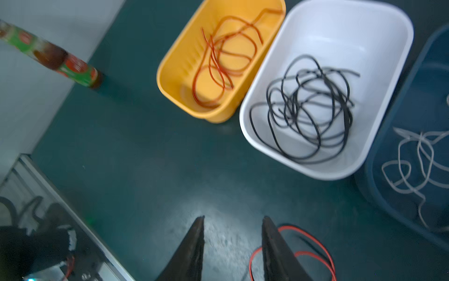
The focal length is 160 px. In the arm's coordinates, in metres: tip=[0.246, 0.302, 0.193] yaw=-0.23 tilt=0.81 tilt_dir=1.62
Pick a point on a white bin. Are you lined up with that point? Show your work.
White bin: pixel (357, 35)
Going straight down, the gripper lands at: (261, 202)
Gap right in the picture ≈ 0.172 m
Gap up in the picture ≈ 0.240 m
Picture right, in the arm's axes = (cos(yaw), sin(yaw)) = (cos(-0.23), sin(-0.23)) = (0.974, -0.228)
Picture up, in the arm's axes = (-sin(yaw), cos(yaw)) = (0.228, 0.974)
Move = gap right × picture right + gap up × picture up = 0.172 × (0.974, -0.228) + 0.240 × (0.228, 0.974) = (0.222, 0.195) m
New position = tip + move = (0.246, 0.302) + (0.222, 0.195) = (0.468, 0.497) m
Distance to move = √(0.222² + 0.195²) = 0.295 m
Lined up (within 0.02 m)? 0.295 ≥ 0.02, so no
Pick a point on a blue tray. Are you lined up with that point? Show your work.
Blue tray: pixel (418, 112)
Going straight down, the gripper lands at: (261, 202)
Gap right in the picture ≈ 0.233 m
Gap up in the picture ≈ 0.116 m
Picture right, in the arm's axes = (cos(yaw), sin(yaw)) = (cos(-0.23), sin(-0.23)) = (0.974, -0.228)
Picture up, in the arm's axes = (-sin(yaw), cos(yaw)) = (0.228, 0.974)
Move = gap right × picture right + gap up × picture up = 0.233 × (0.974, -0.228) + 0.116 × (0.228, 0.974) = (0.253, 0.060) m
New position = tip + move = (0.246, 0.302) + (0.253, 0.060) = (0.499, 0.362) m
Distance to move = √(0.253² + 0.060²) = 0.260 m
Lined up (within 0.02 m)? 0.260 ≥ 0.02, so no
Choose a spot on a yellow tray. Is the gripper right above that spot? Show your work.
Yellow tray: pixel (180, 63)
Going straight down, the gripper lands at: (261, 202)
Gap right in the picture ≈ -0.147 m
Gap up in the picture ≈ 0.250 m
Picture right, in the arm's axes = (cos(yaw), sin(yaw)) = (cos(-0.23), sin(-0.23)) = (0.974, -0.228)
Picture up, in the arm's axes = (-sin(yaw), cos(yaw)) = (0.228, 0.974)
Move = gap right × picture right + gap up × picture up = -0.147 × (0.974, -0.228) + 0.250 × (0.228, 0.974) = (-0.086, 0.277) m
New position = tip + move = (0.246, 0.302) + (-0.086, 0.277) = (0.160, 0.579) m
Distance to move = √((-0.086)² + 0.277²) = 0.290 m
Lined up (within 0.02 m)? 0.290 ≥ 0.02, so no
